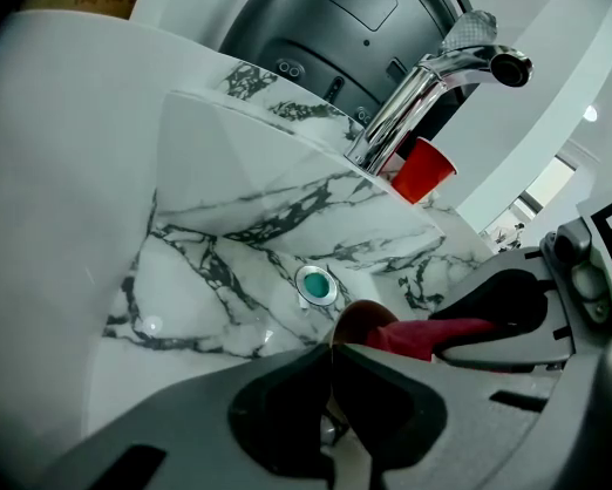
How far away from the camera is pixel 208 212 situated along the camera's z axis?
17.7 cm

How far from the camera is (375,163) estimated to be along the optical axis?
7.31 inches

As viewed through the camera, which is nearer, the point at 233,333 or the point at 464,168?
the point at 233,333

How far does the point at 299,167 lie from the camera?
0.156 metres

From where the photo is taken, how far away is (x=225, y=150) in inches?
5.42

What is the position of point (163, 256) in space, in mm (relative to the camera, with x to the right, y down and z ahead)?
(-139, 8, 151)

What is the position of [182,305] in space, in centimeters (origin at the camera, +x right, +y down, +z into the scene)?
(-10.5, 4.8, 13.1)

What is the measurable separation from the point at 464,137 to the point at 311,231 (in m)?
0.531

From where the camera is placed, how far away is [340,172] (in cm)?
16.3

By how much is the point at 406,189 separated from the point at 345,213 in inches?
4.29

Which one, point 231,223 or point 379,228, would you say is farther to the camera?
point 379,228

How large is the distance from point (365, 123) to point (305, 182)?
436 millimetres

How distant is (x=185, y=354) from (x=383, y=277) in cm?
31.2

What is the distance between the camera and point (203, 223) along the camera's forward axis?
185 mm

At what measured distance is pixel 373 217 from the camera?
20.6 cm

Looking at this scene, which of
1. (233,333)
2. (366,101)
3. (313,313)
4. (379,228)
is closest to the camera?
(233,333)

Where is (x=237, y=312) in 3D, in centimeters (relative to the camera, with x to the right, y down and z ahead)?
(-6.3, 6.0, 15.0)

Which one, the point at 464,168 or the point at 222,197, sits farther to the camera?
the point at 464,168

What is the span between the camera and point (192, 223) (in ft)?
0.600

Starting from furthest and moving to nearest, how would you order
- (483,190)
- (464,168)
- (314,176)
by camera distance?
(464,168), (483,190), (314,176)

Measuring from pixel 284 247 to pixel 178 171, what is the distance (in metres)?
0.142

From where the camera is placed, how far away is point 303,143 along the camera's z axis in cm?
14.1

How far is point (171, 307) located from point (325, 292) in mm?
166
